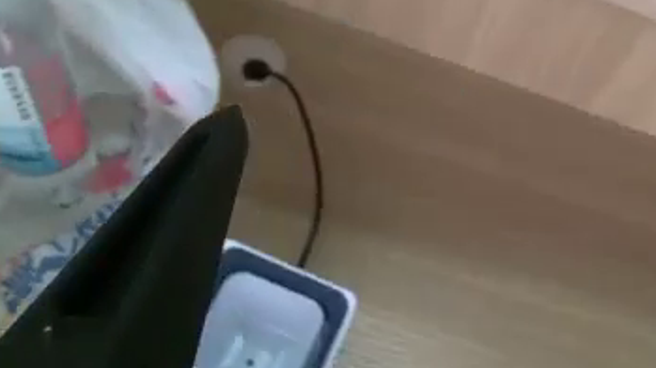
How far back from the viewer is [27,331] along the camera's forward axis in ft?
0.264

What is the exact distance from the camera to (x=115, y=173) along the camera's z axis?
490mm

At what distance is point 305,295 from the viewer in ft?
1.367

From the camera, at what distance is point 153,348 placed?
0.086 metres

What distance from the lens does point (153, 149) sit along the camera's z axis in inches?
19.61

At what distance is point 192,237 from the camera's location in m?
0.100

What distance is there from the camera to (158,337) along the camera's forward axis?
8.8 cm

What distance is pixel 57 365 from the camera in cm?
7.5
